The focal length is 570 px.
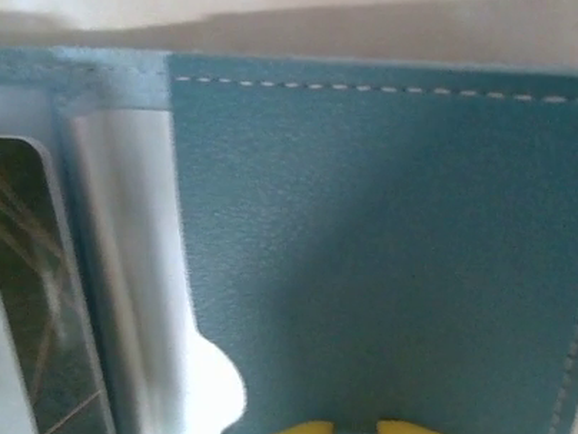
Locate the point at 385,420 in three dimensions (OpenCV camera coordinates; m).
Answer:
(0.015, 0.032, 0.087)

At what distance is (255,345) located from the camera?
8.7cm

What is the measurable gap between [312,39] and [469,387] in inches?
2.18

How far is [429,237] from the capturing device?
2.96 inches

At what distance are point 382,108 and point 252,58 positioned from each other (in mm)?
18

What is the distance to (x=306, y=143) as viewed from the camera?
7.4 centimetres

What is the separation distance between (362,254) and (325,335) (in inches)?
0.58

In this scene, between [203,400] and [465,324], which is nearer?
[465,324]

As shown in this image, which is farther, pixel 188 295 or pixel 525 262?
pixel 188 295

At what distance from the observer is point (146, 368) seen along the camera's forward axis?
10.2 cm

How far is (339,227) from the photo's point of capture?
0.077 metres

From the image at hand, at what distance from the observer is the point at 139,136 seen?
0.281 ft

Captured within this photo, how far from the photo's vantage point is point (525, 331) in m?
0.077

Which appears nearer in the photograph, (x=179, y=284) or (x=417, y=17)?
(x=417, y=17)

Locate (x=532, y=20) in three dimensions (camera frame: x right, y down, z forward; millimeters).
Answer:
(30, -24, 68)

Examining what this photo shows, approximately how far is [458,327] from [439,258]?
0.011m

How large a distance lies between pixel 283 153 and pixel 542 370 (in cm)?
4.9

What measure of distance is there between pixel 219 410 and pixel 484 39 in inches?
2.96

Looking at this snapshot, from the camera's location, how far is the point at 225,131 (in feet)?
0.251

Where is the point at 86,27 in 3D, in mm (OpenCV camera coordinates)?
(-28, -26, 83)

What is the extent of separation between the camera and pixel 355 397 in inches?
3.42
